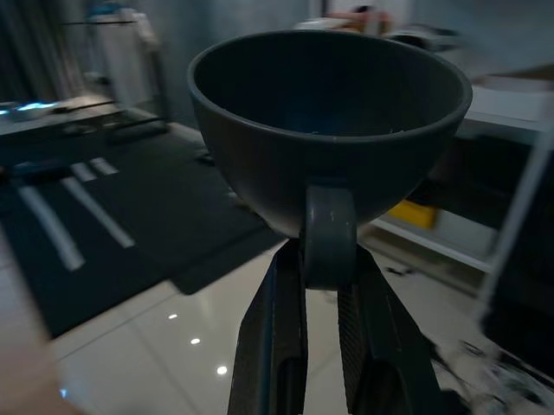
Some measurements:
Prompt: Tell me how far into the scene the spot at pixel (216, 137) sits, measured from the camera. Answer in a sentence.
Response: In this image, the depth of the spot at pixel (216, 137) is roughly 9.4 cm.

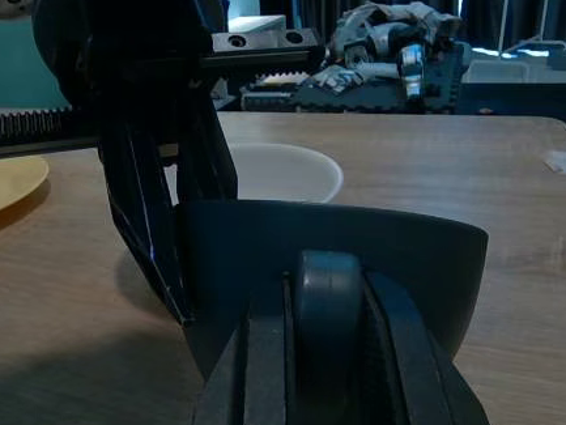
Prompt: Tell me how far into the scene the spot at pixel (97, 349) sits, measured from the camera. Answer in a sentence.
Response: In this image, the depth of the spot at pixel (97, 349) is roughly 27.2 cm.

